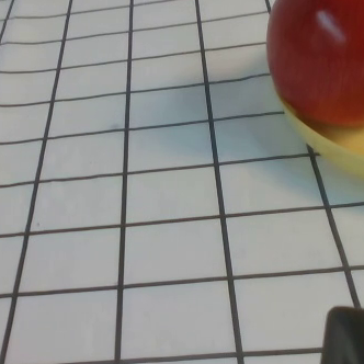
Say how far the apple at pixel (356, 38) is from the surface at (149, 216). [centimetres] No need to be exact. Roughly 12 centimetres.
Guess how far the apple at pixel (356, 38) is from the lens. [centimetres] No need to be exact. It's about 30 centimetres away.
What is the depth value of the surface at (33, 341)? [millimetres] I'd estimate 270 millimetres.
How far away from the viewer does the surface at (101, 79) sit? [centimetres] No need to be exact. I'd say 42 centimetres.
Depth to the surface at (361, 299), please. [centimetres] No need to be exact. I'd estimate 27 centimetres.
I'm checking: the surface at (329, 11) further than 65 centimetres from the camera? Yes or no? No.
